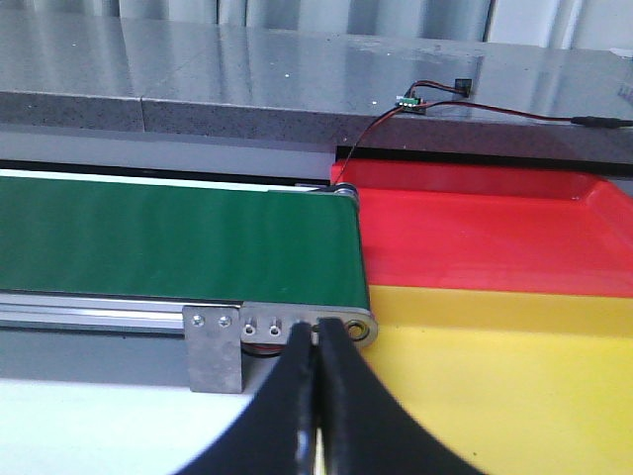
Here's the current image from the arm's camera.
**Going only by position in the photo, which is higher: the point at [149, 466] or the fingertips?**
the fingertips

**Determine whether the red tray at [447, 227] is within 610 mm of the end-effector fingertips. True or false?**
true

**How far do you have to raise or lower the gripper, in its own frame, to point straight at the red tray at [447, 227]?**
111 mm down

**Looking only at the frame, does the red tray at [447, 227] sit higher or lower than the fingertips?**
higher

